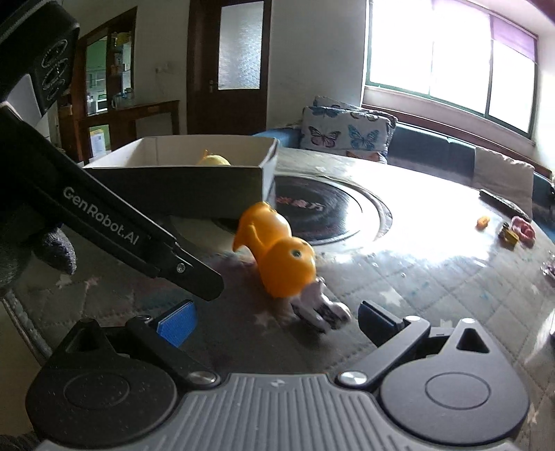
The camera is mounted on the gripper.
Input: Roughly how far is pixel (305, 359) from pixel (400, 226) in the actual scene in m?
Output: 0.254 m
Input: Tell me how far into the scene pixel (305, 359) sits, measured from the camera. Answer in m.
Output: 0.165 m
Input: Pick the nearer of pixel (213, 22) and pixel (374, 223).
Output: pixel (374, 223)
Input: how far away is pixel (338, 179) from the camera in this shot
Answer in m.
Output: 0.486 m
Input: Camera-to-pixel (279, 134) range in m?
Output: 1.600 m
Input: Pixel (400, 226) vs pixel (221, 115), which is nearer the lens?
Output: pixel (400, 226)
